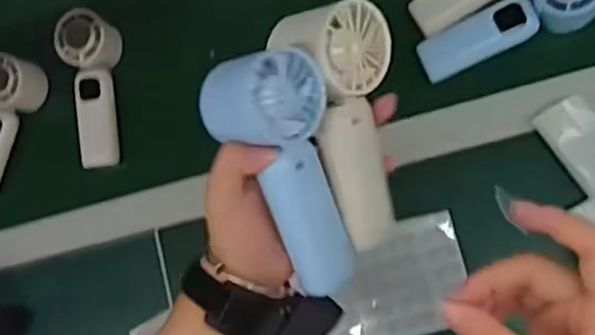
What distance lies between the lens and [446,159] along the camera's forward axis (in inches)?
25.21

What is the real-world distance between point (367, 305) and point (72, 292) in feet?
1.023

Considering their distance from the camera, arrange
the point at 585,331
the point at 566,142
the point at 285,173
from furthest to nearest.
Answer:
the point at 566,142 > the point at 285,173 > the point at 585,331

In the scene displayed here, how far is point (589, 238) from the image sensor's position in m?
0.342

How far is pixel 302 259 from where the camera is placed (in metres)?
0.417

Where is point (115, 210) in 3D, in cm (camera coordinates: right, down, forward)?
(-20.1, 4.7, 70.3)

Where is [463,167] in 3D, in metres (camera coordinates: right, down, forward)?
(0.148, 0.004, 0.638)

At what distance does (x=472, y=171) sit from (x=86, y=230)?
1.304 feet

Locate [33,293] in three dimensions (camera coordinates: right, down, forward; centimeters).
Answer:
(-28.8, 13.5, 66.8)

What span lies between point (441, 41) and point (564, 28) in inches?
3.86

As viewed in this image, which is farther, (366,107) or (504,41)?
(504,41)

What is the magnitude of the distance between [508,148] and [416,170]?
7.9 centimetres

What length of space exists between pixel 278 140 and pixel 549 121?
0.319 meters

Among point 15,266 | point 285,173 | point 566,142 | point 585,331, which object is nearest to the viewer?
point 585,331

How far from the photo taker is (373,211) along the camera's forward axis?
440 millimetres

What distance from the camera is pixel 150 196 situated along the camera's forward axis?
0.713m

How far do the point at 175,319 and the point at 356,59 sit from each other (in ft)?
0.639

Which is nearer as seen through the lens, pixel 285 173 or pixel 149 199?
pixel 285 173

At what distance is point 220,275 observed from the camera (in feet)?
1.344

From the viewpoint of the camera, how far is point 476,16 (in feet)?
2.065

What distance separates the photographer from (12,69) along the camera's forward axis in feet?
2.097

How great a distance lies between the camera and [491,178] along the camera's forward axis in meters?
0.634
